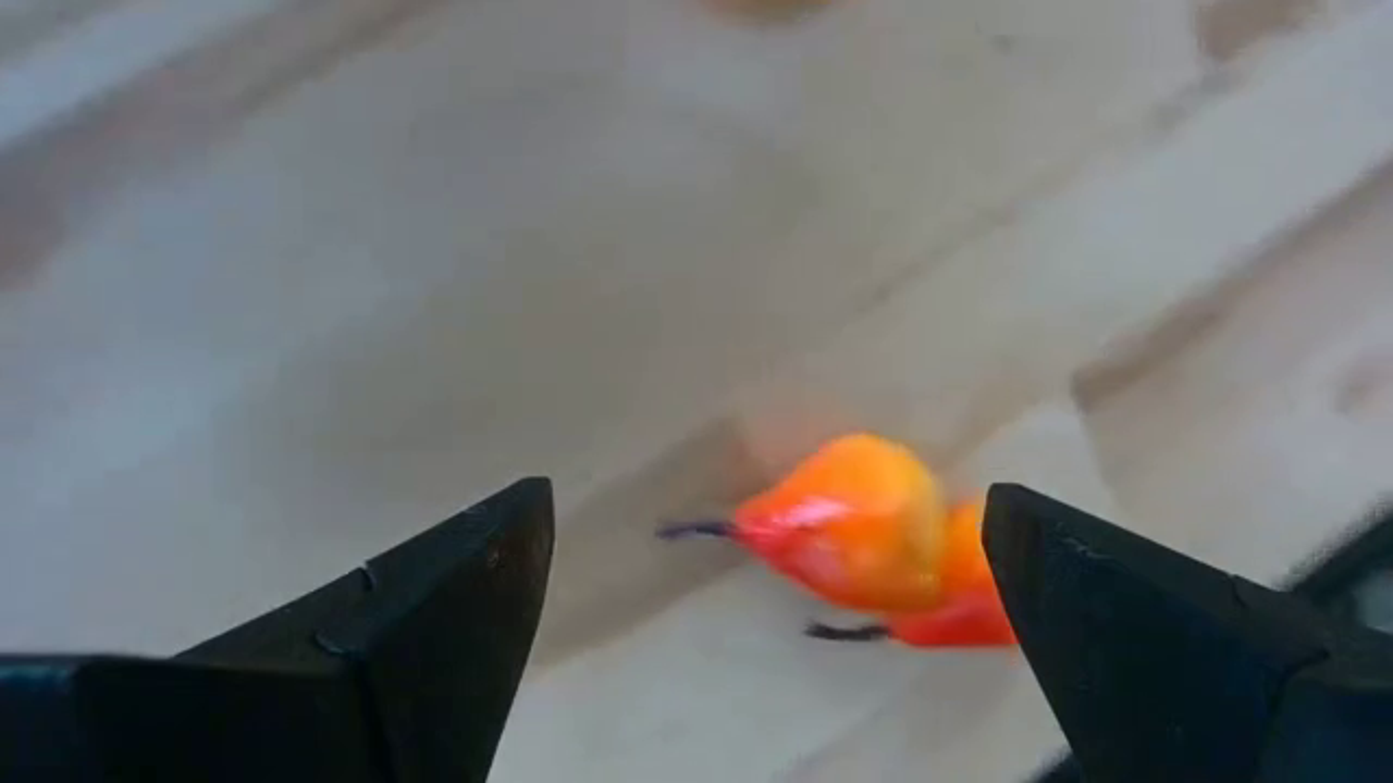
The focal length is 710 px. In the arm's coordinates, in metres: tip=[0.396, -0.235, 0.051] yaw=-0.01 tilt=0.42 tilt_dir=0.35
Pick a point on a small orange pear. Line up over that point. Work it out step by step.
Small orange pear: at (858, 523)
Going straight down, the gripper lands at: (695, 467)
Error right in the picture ≈ 0.020 m
Error up in the picture ≈ -0.005 m
Picture right, in the arm's axes = (cos(yaw), sin(yaw)) = (cos(-0.01), sin(-0.01)) = (1.000, -0.010)
Picture up, in the arm's axes = (-sin(yaw), cos(yaw)) = (0.010, 1.000)
Move = error right · picture right + error up · picture up = 0.020 · (1.000, -0.010) + (-0.005) · (0.010, 1.000) = (0.020, -0.005) m
Goal = tip + move = (0.396, -0.235) + (0.020, -0.005) = (0.416, -0.240) m
Length of the move = √(0.020² + (-0.005)²) = 0.021 m
Already lined up (within 0.02 m)? 0.021 ≥ 0.02, so no
